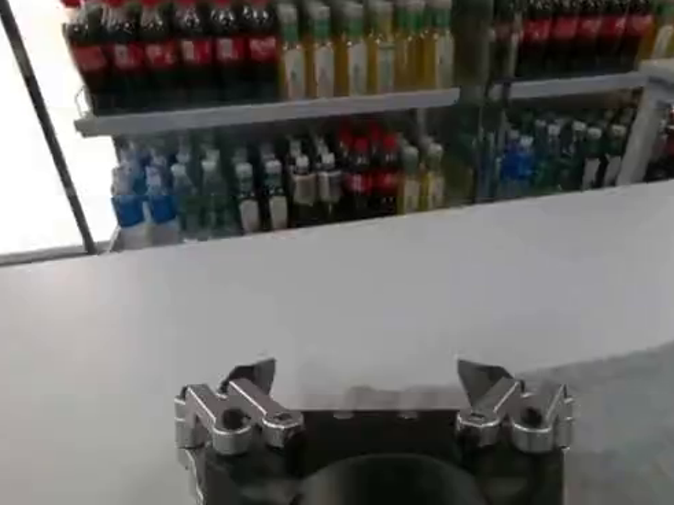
| farthest of the spot at (70, 335) and the spot at (553, 77) | the spot at (553, 77) |
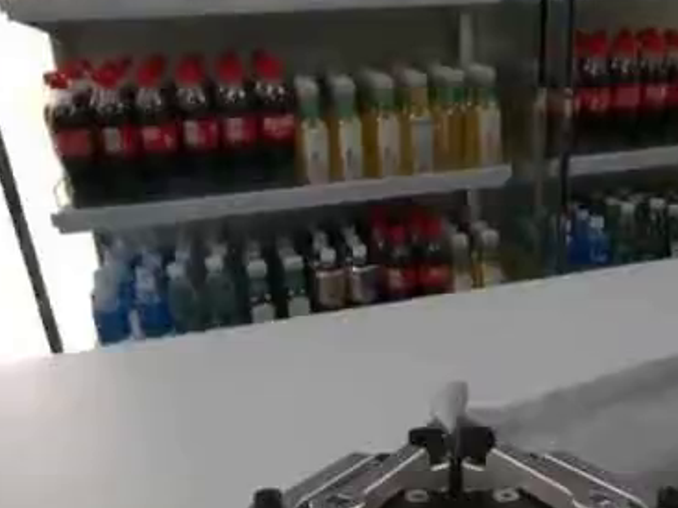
| farthest of the spot at (242, 403) and the spot at (501, 224) | the spot at (501, 224) |
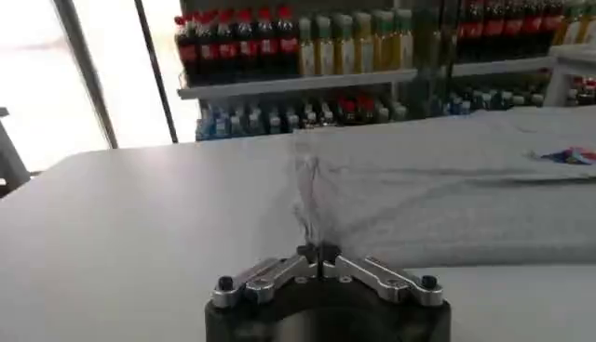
| farthest of the spot at (464, 276) and the spot at (304, 85) | the spot at (304, 85) |
